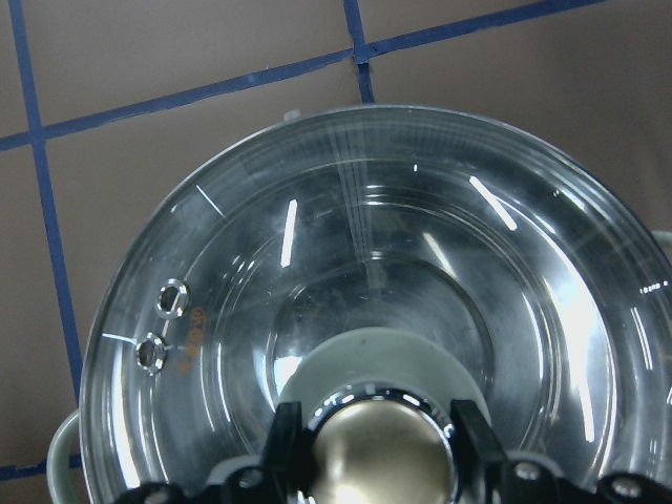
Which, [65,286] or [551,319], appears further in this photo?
[65,286]

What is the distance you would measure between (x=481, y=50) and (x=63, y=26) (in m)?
0.303

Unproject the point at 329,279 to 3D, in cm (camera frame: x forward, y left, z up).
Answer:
(28.5, 0.8, -1.8)

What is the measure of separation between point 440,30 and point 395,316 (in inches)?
7.76

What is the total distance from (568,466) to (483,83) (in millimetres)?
237

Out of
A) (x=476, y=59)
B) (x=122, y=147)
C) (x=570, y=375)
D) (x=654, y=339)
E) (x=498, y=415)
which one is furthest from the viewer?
(x=122, y=147)

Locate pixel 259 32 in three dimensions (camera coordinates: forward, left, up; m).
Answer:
(0.343, 0.058, 0.153)

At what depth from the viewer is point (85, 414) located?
207 mm

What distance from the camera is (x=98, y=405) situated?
209mm

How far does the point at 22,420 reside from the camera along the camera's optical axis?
0.350m

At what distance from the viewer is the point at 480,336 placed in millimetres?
281

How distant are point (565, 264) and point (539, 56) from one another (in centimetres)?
16.9

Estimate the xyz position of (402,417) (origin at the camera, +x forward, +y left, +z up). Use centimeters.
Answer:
(14.0, -1.7, -4.9)

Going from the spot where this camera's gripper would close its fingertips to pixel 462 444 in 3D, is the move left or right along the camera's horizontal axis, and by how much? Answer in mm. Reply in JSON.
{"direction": "right", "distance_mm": 23}

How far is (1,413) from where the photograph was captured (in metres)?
0.352

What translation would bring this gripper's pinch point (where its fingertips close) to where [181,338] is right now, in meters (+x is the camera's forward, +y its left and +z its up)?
(0.080, 0.091, 0.016)

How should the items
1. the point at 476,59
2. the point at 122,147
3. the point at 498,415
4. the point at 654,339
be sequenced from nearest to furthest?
the point at 654,339, the point at 498,415, the point at 476,59, the point at 122,147

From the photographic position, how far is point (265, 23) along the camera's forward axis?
13.50 inches

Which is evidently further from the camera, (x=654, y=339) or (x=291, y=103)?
(x=291, y=103)

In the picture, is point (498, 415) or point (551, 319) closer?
point (551, 319)

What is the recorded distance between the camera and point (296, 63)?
340mm

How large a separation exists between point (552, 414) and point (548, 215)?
10.7 centimetres

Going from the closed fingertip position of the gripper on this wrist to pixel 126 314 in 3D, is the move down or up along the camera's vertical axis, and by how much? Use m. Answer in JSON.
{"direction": "up", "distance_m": 0.031}

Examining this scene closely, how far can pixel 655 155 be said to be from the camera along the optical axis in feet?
1.034

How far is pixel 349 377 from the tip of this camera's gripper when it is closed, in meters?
0.019

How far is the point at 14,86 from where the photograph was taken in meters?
0.359

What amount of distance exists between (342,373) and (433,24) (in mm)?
266
